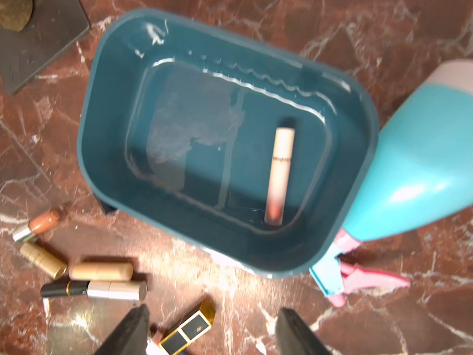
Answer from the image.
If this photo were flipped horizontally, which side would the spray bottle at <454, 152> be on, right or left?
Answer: left
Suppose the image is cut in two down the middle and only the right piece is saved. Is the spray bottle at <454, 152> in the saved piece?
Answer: yes
